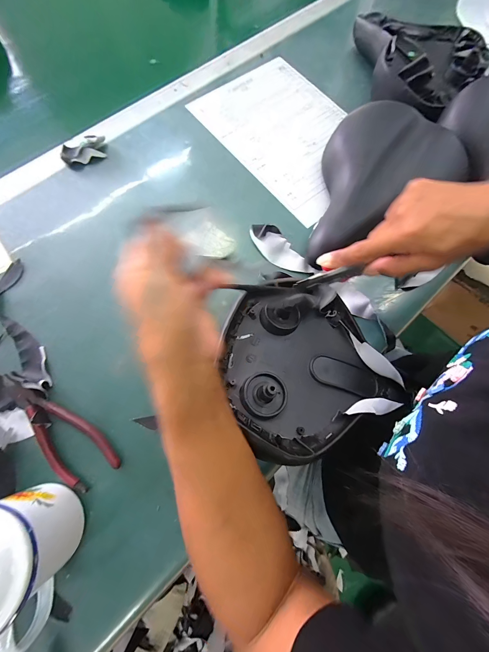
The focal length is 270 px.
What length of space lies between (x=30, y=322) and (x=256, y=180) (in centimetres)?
36.3

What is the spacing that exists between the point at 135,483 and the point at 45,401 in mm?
133

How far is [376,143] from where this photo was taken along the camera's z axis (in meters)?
0.359

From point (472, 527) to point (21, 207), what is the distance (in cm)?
55.1

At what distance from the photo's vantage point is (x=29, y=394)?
29.1 cm

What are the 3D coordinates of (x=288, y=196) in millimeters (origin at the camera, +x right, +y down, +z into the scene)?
(65, -194, 399)

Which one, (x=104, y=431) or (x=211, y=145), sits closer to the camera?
(x=104, y=431)

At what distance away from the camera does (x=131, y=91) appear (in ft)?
2.944

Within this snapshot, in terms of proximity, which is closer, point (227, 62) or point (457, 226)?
point (457, 226)

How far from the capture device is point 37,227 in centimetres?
36.7

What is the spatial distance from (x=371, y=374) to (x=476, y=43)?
0.558m

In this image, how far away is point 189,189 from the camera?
15.69 inches

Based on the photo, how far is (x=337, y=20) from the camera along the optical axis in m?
0.540

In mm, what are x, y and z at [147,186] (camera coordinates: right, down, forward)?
(-144, -207, 395)

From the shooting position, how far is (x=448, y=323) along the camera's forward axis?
1082 mm

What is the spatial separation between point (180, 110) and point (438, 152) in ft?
1.275

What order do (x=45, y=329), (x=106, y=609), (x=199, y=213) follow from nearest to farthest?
1. (x=106, y=609)
2. (x=45, y=329)
3. (x=199, y=213)

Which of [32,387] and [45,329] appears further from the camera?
[45,329]

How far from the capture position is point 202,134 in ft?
1.388

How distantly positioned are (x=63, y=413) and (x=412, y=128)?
0.554 meters

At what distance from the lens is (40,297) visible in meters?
0.338

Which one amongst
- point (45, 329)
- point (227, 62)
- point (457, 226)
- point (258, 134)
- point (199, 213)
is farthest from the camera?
point (227, 62)

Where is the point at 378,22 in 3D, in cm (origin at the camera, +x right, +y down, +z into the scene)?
(23.1, -52.4, 46.0)
